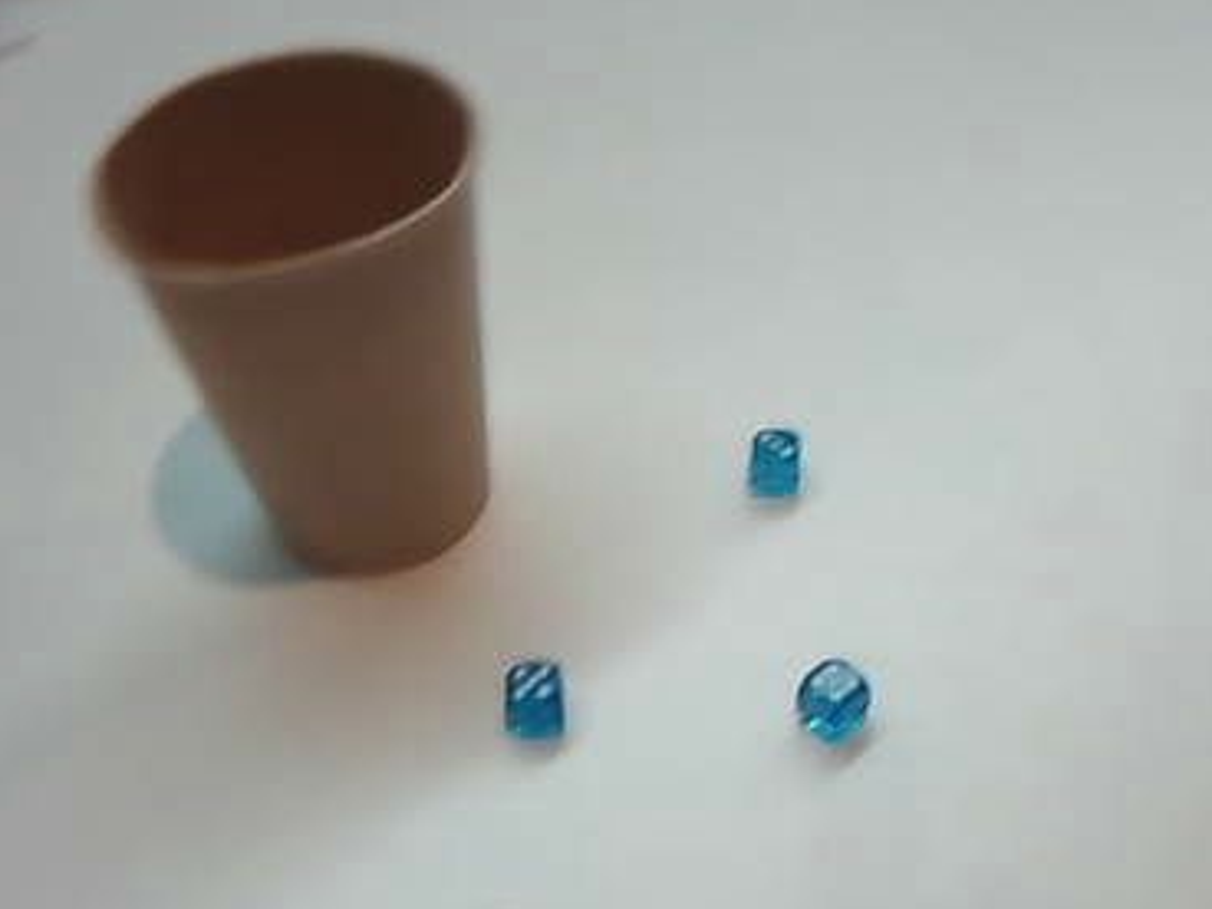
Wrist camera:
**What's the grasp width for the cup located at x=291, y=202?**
0.061 m.

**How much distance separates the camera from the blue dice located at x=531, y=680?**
0.307 m.

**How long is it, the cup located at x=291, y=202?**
0.109 m.

